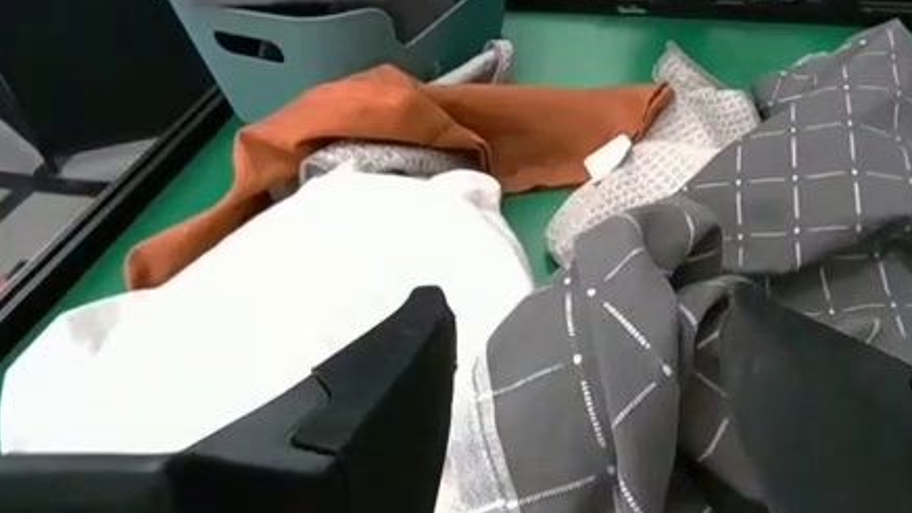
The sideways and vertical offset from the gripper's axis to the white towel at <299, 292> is 4.2 inches to the left and 3.1 inches down.
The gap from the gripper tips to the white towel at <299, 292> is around 8.2 inches.
